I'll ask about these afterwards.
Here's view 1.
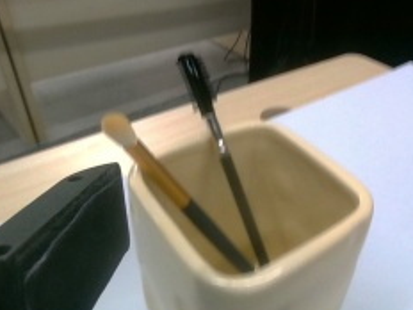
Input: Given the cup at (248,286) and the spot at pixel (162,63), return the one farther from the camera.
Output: The spot at pixel (162,63).
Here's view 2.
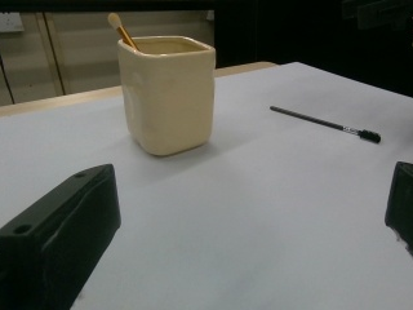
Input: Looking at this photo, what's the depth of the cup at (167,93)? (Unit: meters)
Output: 0.27 meters.
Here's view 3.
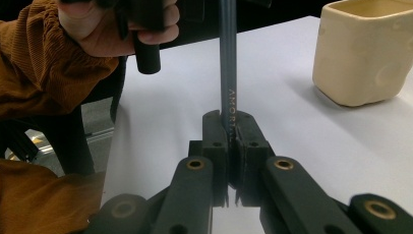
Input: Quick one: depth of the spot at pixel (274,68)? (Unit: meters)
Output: 0.39 meters.
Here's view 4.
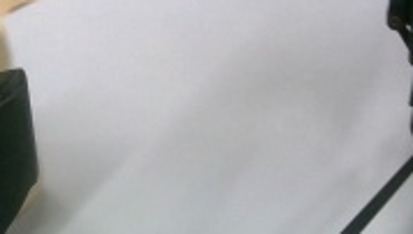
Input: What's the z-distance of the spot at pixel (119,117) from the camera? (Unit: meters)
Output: 0.35 meters.
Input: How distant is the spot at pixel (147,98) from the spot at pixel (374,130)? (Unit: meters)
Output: 0.16 meters.
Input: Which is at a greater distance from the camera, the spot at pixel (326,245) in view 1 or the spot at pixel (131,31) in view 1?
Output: The spot at pixel (131,31) in view 1.
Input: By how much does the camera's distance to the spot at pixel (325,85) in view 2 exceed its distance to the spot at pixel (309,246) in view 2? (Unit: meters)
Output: 0.33 meters.
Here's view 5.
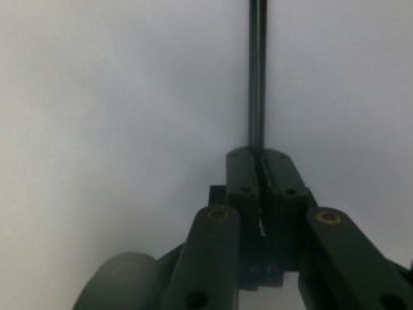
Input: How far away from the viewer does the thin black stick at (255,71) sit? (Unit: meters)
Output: 0.10 meters.
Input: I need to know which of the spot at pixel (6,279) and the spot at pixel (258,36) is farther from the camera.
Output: The spot at pixel (6,279).
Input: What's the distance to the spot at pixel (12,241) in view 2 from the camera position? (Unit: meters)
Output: 0.06 meters.
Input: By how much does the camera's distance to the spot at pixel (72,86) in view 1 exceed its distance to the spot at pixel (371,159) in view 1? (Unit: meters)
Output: 1.18 meters.
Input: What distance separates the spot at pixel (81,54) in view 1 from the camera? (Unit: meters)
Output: 1.39 meters.
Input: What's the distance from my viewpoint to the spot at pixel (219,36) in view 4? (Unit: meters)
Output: 0.43 meters.
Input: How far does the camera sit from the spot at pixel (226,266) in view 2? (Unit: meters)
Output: 0.20 meters.
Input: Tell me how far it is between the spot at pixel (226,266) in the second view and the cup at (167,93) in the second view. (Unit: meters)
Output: 0.16 meters.
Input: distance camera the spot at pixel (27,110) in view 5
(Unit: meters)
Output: 0.11 meters.
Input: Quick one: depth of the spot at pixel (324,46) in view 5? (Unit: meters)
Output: 0.09 meters.
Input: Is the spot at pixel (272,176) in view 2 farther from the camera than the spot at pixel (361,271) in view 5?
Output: Yes.
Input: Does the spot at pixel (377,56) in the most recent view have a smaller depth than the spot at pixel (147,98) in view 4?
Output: Yes.
